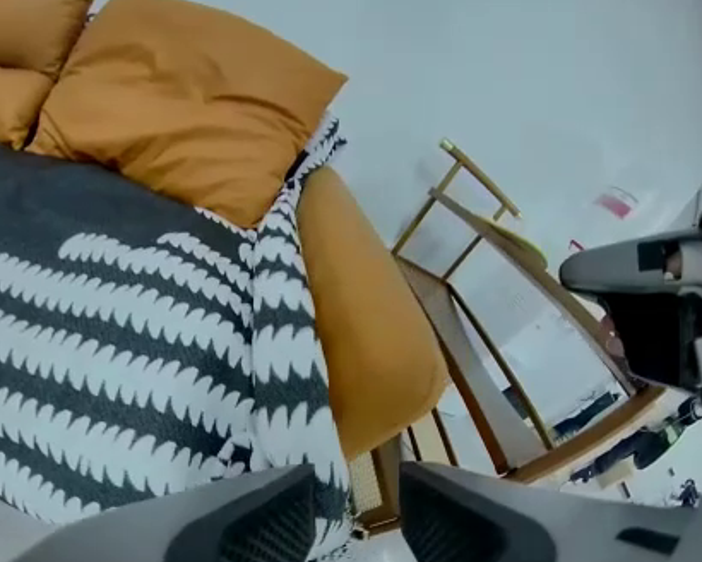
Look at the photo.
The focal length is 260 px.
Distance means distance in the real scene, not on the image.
spatial distance point (204, 417) to point (476, 161): 92 cm
point (204, 417) z distance from camera: 18 cm
depth of point (261, 107): 42 cm
